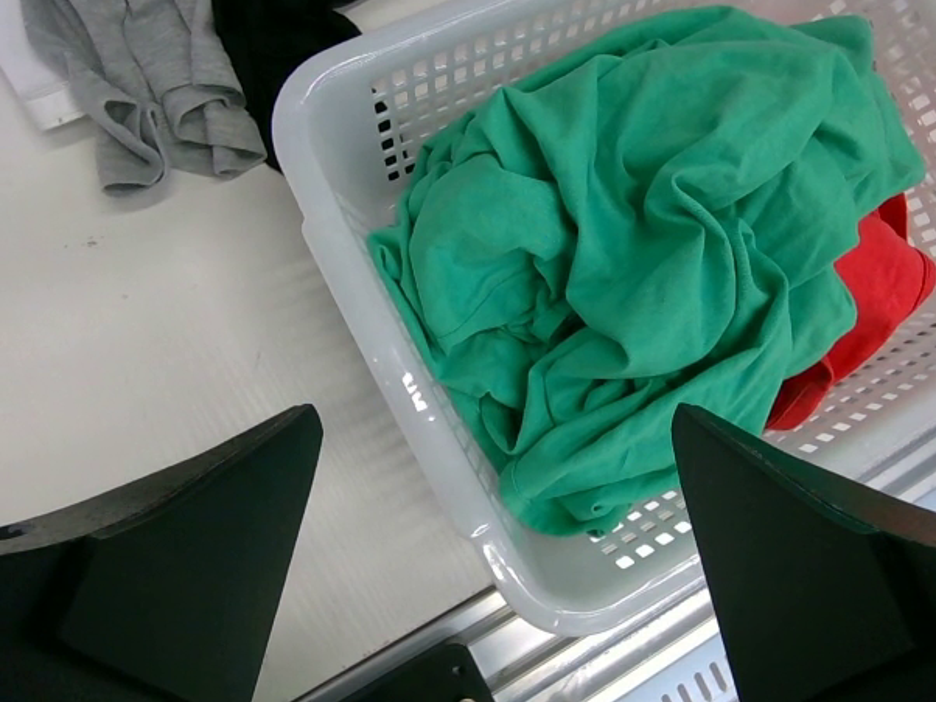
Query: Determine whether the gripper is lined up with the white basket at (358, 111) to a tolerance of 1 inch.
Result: no
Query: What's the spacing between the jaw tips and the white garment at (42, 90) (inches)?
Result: 12.2
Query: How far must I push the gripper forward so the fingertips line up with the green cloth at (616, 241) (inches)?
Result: 4.5
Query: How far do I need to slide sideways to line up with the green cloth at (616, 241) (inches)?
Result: right: 2.0
